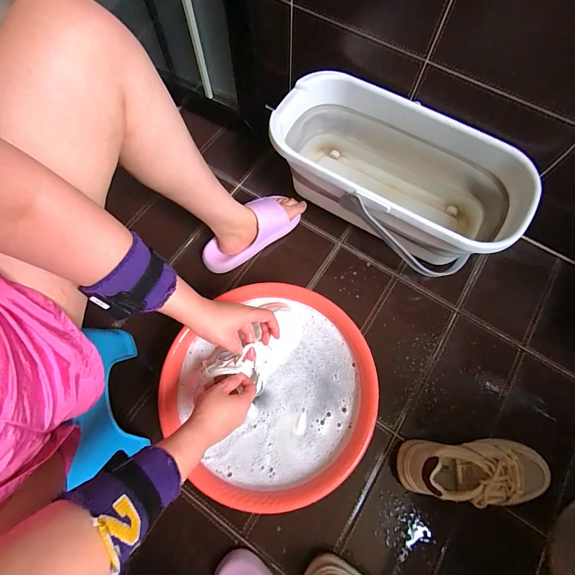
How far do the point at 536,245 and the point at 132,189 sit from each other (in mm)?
956

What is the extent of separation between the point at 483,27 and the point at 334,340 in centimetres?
56.7

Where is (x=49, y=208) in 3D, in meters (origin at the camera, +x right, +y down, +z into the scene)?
(-0.215, -0.071, 0.286)

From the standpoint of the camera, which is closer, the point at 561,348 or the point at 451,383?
the point at 451,383

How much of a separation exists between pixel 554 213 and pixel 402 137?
0.423 m

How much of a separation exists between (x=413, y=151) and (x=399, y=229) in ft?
0.729

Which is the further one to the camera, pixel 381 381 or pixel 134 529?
pixel 381 381

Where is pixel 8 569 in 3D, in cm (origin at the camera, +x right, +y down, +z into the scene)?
(-20.7, 20.9, 23.5)

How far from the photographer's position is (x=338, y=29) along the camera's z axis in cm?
67.8

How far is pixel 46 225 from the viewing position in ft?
0.954

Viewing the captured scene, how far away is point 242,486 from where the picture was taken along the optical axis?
0.508 m

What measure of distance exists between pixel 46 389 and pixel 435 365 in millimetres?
665

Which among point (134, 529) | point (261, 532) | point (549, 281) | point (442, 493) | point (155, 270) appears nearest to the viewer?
point (134, 529)

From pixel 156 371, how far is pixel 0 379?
37.5 cm

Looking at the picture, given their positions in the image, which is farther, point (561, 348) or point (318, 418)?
point (561, 348)

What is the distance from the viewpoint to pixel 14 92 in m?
0.322

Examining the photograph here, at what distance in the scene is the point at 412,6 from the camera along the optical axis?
0.637 meters

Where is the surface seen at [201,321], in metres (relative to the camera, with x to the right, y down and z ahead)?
(-0.117, 0.047, 0.432)

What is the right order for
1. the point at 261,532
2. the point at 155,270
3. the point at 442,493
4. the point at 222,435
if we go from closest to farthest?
the point at 155,270 → the point at 222,435 → the point at 442,493 → the point at 261,532

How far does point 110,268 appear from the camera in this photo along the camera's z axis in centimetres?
34.3

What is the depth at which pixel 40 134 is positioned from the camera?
0.340m

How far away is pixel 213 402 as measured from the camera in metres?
0.437

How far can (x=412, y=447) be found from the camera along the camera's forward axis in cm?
58.5
